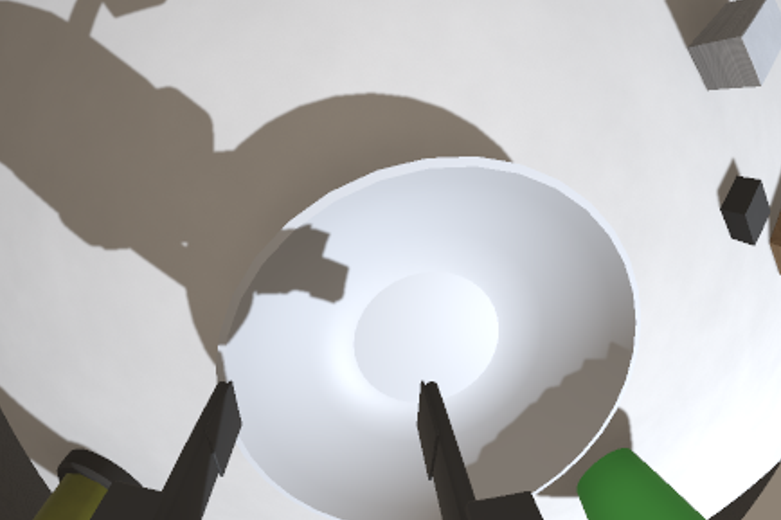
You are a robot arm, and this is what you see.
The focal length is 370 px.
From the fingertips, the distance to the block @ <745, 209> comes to 26.8 centimeters.
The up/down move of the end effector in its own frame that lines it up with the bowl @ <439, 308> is 0.9 centimeters up.
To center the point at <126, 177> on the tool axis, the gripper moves 10.2 centimeters left and 7.3 centimeters up.
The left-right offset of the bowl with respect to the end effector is 4.9 centimeters right.
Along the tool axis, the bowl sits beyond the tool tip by 5.8 centimeters.
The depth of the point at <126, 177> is 15.1 centimeters.
